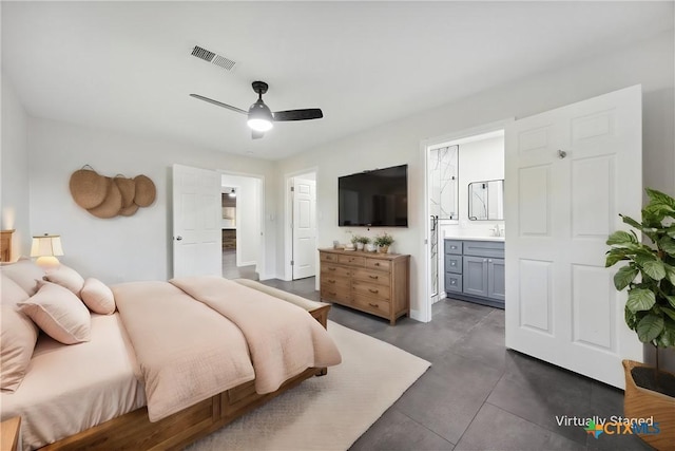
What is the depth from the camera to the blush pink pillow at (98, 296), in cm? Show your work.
Edge pixels: (97, 279), (97, 314)
Physical span across the view ≈ 25.6 cm
Span in the image = 314 - 279 = 35 px
Focal length ≈ 260 px
Distance from the camera = focal length * physical span / span in the image = 260 * 25.6 / 35 = 190.2 cm
